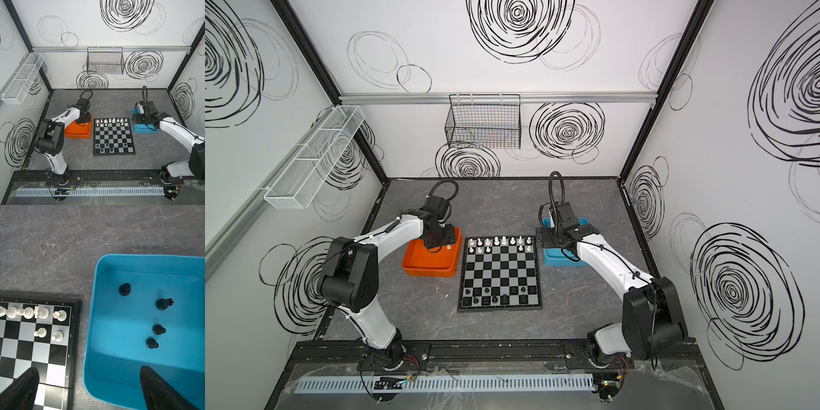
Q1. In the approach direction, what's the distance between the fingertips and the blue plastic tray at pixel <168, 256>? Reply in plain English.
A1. In the gripper's forward direction, the gap from the tips to the blue plastic tray at pixel <168, 256> measures 99 millimeters.

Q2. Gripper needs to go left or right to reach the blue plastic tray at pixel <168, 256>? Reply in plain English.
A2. The blue plastic tray at pixel <168, 256> is positioned to the gripper's right.

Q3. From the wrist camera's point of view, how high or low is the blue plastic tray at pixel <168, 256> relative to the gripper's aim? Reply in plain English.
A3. Looking through the wrist camera, the vertical separation between the gripper's forward line and the blue plastic tray at pixel <168, 256> is 75 millimeters up.

